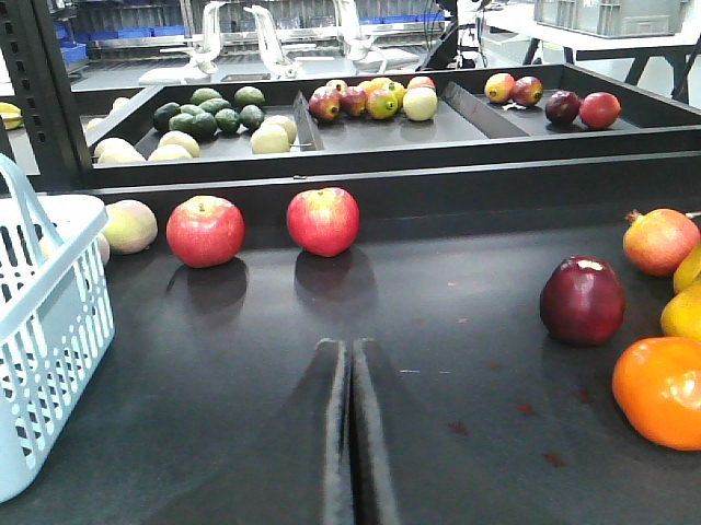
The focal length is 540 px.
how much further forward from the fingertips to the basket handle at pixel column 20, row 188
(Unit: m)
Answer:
0.293m in the pointing direction.
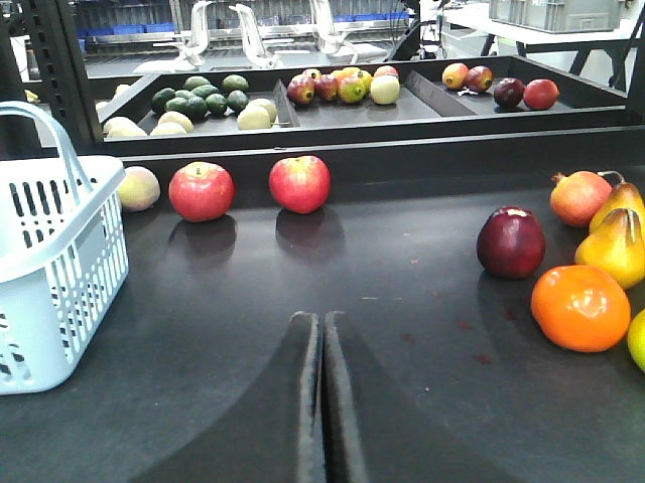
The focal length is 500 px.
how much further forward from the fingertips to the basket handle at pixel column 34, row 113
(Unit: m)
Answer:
0.360m in the pointing direction.
